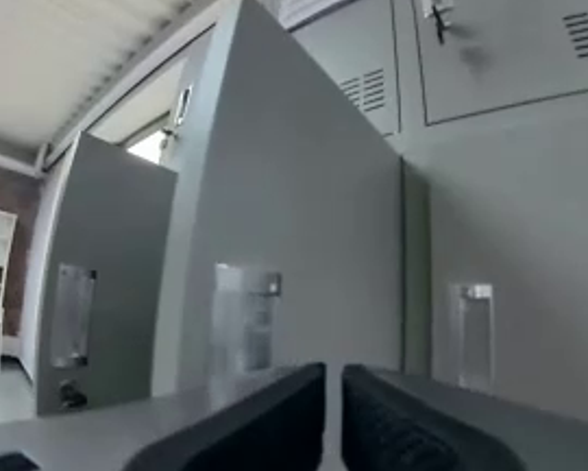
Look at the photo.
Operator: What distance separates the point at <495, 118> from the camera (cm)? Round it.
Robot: Estimated at 28 cm.
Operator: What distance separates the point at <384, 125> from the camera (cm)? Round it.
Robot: Estimated at 37 cm.
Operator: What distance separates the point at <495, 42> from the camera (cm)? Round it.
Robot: Estimated at 29 cm.
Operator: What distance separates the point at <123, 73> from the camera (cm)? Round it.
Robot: Estimated at 231 cm.
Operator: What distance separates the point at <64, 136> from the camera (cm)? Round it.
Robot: Estimated at 336 cm.
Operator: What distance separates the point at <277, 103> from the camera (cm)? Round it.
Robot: Estimated at 17 cm.
